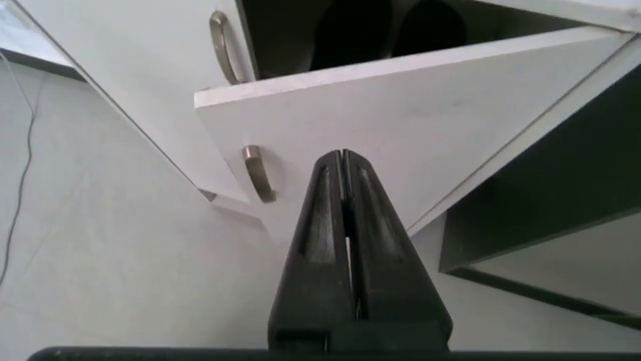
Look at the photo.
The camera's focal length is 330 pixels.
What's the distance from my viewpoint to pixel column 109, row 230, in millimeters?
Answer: 1020 mm.
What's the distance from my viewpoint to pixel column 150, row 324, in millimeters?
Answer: 967 mm.
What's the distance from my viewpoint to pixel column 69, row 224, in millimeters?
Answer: 1024 mm.
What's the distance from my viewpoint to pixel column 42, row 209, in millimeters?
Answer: 1037 mm.
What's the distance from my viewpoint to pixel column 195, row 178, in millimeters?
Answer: 862 mm.
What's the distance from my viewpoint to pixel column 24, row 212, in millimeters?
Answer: 1038 mm.
